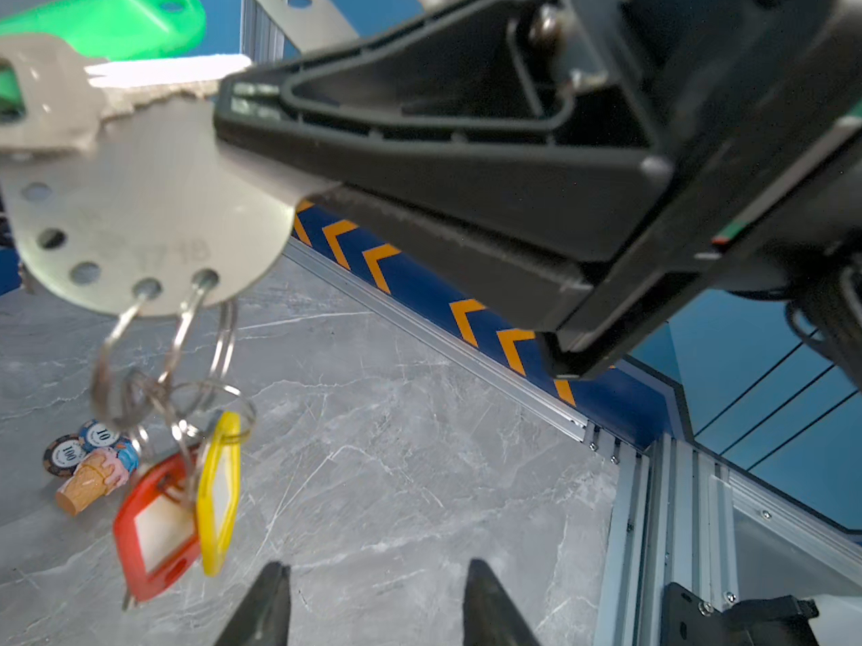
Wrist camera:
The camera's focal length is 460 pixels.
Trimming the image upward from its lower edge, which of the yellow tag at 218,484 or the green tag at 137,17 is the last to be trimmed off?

the green tag

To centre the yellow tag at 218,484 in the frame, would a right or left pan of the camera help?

left

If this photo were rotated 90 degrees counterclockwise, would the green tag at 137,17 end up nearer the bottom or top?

bottom

